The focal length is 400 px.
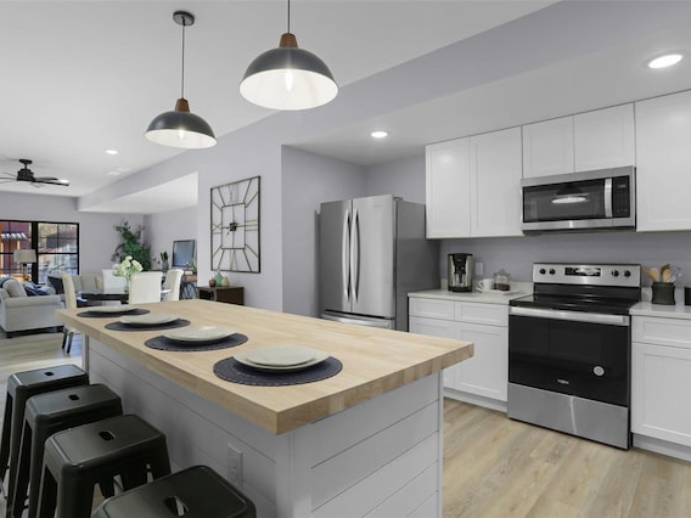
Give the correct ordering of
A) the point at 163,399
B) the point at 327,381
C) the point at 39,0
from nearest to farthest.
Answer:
the point at 327,381, the point at 163,399, the point at 39,0

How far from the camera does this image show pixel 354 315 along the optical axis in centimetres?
365

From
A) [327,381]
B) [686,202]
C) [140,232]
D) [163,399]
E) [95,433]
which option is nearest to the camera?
[327,381]

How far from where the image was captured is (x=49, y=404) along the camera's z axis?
159 centimetres

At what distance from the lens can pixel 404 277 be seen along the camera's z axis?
349 centimetres

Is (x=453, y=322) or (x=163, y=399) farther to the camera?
(x=453, y=322)

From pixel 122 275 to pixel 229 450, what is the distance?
4360 mm

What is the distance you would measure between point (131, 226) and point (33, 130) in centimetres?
627

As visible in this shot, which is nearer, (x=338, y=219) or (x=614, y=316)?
(x=614, y=316)

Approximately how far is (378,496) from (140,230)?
10.5 metres

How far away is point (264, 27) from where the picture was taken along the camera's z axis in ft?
7.94

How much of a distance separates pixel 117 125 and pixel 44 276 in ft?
22.2

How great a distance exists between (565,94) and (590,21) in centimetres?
51

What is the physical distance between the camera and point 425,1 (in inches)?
85.9

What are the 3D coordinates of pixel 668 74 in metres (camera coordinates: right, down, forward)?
(1.80, -1.03, 2.30)

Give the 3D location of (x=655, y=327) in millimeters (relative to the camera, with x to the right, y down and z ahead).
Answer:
(1835, 408, 2445)

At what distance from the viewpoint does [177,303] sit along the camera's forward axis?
2680mm

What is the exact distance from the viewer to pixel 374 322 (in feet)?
11.4

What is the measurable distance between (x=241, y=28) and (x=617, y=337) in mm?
2963

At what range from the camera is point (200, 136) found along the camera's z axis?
2.27 meters

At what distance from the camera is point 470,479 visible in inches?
86.7

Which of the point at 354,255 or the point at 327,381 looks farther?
the point at 354,255

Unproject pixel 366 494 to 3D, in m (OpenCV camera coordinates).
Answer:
(0.06, 0.70, 1.21)
